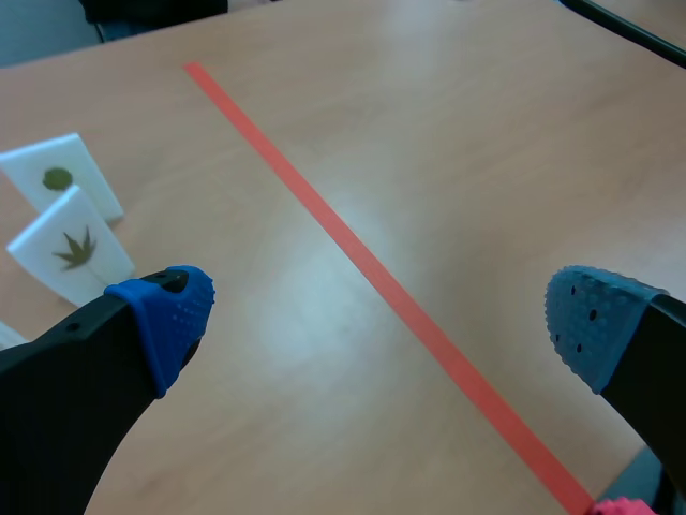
lens-to-spot at (43, 398) distance = 6 centimeters
the spot at (324, 70) observed depth = 54 centimeters
camera range to the spot at (32, 233) = 26 centimeters
